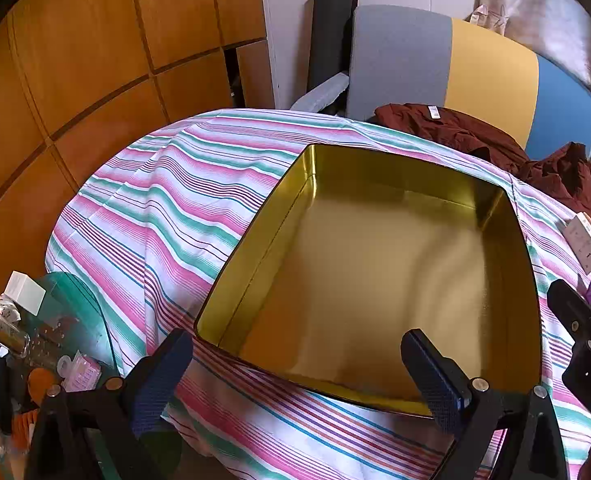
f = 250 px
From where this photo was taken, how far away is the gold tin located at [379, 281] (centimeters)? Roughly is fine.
Approx. 23 centimeters
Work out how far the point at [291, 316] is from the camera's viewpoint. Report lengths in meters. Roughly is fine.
Approx. 0.22 meters
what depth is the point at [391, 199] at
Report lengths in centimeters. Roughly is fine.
Approx. 31 centimeters
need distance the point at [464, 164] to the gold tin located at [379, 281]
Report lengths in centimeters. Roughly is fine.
Approx. 30 centimeters
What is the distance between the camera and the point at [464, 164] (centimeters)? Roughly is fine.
Approx. 35 centimeters
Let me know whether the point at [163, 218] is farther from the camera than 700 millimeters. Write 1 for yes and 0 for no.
0
